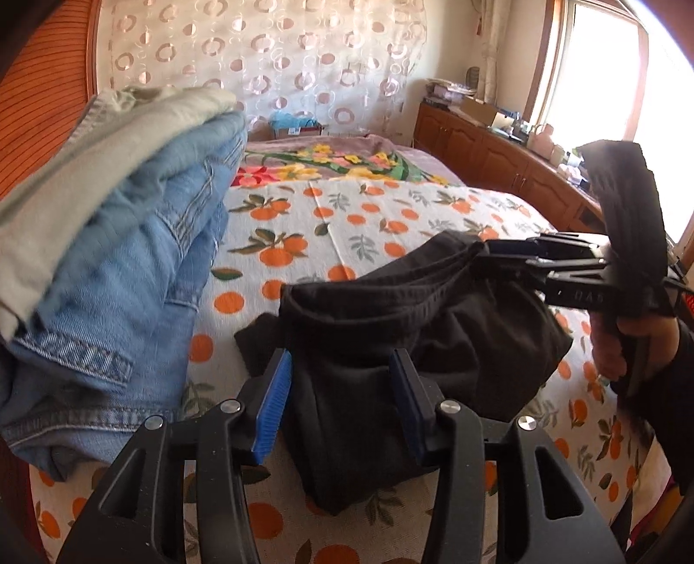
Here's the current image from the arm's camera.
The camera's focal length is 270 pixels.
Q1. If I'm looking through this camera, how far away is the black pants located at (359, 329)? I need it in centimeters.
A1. The camera is separated from the black pants located at (359, 329) by 13.3 centimeters.

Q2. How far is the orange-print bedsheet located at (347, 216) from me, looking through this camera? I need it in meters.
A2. The orange-print bedsheet located at (347, 216) lies at roughly 0.258 meters from the camera.

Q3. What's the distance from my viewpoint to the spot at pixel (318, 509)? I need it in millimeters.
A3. From where the picture was taken, the spot at pixel (318, 509) is about 97 millimeters away.

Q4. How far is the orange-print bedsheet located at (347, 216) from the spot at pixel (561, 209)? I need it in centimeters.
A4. The segment joining the orange-print bedsheet located at (347, 216) and the spot at pixel (561, 209) has a length of 135.4 centimeters.

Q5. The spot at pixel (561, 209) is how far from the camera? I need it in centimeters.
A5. In camera coordinates, the spot at pixel (561, 209) has a depth of 95.5 centimeters.

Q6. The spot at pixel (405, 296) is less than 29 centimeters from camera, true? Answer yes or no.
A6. Yes.

